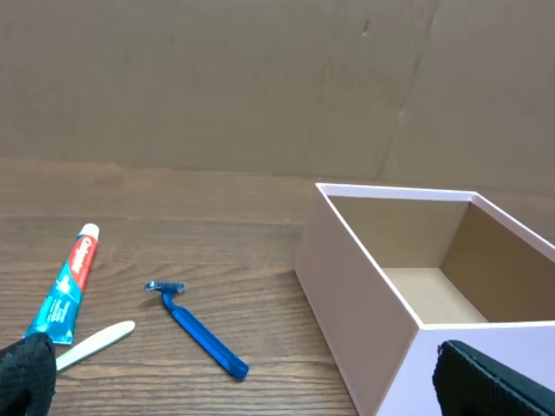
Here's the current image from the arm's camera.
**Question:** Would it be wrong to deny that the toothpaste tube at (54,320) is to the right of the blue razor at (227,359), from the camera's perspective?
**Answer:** no

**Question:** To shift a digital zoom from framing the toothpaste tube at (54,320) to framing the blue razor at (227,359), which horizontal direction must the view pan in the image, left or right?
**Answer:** right

